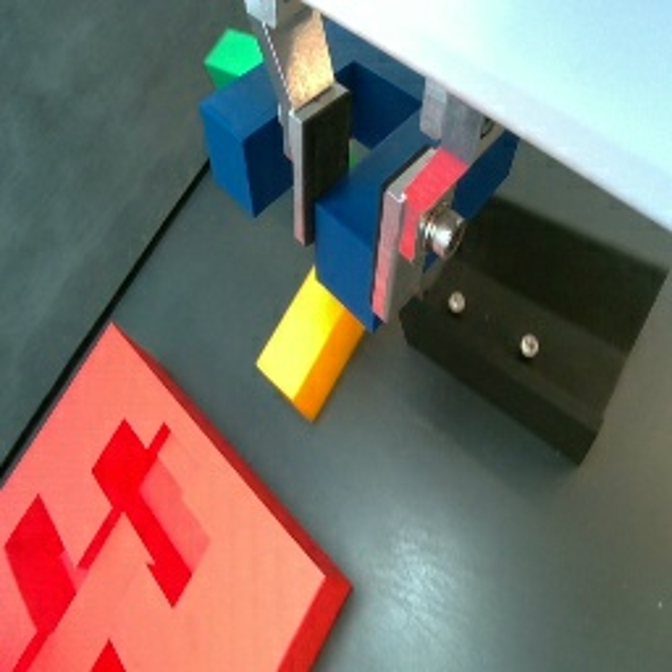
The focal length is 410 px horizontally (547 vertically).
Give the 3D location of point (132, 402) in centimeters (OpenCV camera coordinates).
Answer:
(-13.7, 3.4, 28.6)

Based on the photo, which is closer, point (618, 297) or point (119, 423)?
point (618, 297)

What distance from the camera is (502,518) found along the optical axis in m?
0.235

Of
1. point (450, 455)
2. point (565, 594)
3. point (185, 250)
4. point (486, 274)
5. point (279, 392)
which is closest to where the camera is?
point (565, 594)

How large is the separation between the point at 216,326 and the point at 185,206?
133 mm

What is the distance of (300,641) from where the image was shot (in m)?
0.209

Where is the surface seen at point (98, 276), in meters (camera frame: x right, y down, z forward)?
(-0.225, -0.046, 0.400)

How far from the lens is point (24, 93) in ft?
1.227

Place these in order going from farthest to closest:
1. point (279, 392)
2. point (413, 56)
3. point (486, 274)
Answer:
point (279, 392)
point (486, 274)
point (413, 56)

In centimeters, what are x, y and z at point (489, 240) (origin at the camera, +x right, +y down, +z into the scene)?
(10.8, -5.0, 27.4)

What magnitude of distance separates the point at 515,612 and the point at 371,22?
0.227 meters

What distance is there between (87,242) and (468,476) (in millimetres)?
375

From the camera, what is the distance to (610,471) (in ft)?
0.738

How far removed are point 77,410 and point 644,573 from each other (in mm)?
361

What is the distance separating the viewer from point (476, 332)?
0.891 feet

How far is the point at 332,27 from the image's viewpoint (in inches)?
8.52

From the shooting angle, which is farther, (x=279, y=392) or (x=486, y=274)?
(x=279, y=392)

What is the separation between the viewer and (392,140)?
0.550ft

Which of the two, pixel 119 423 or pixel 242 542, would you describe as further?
pixel 119 423

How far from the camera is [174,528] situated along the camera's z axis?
0.294m

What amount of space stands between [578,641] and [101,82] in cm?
49.7

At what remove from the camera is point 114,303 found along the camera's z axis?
16.38 inches

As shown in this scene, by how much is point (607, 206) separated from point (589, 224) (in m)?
0.016
